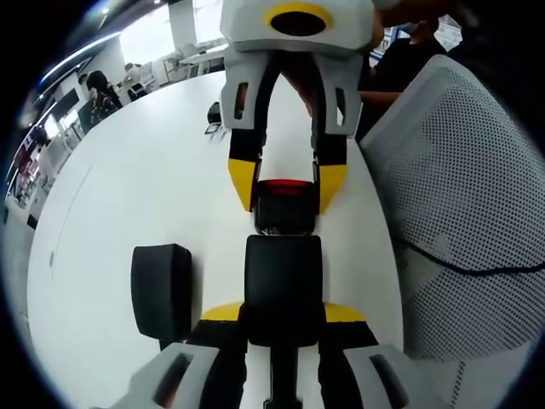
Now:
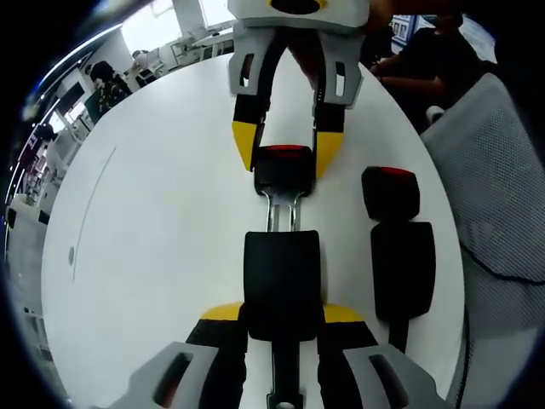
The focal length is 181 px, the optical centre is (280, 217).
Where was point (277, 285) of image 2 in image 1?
[144, 285]
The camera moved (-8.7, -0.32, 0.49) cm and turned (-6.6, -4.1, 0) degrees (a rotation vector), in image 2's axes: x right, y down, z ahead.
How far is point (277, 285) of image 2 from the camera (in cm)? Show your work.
In image 1: (144, 285)
Lens distortion: too large to triangulate
Depth ≈ 10.1 cm
